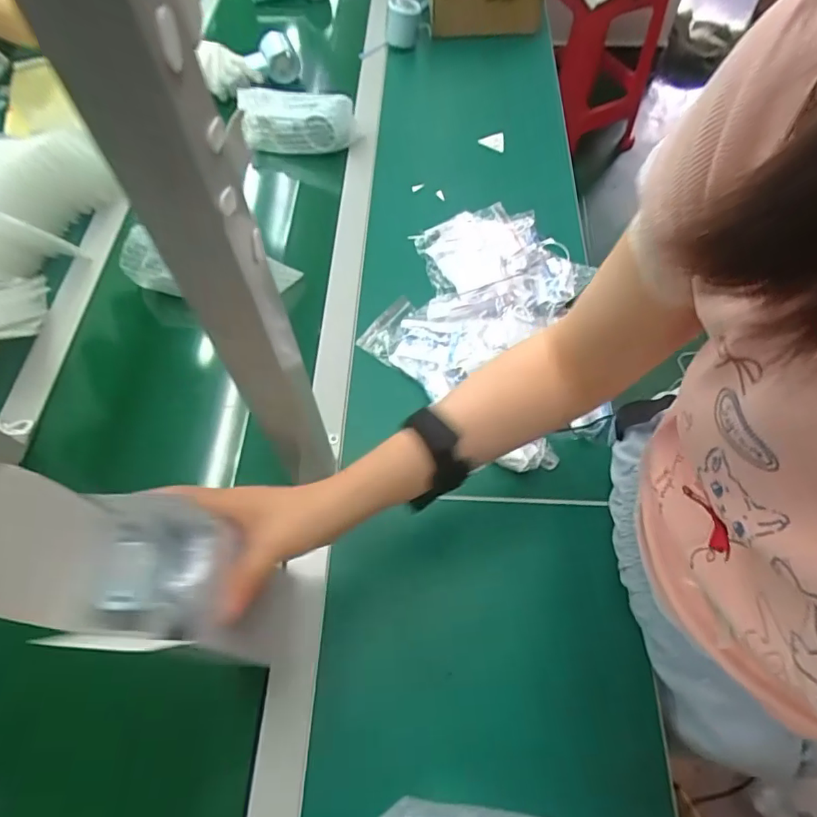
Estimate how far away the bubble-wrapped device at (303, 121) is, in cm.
78.7
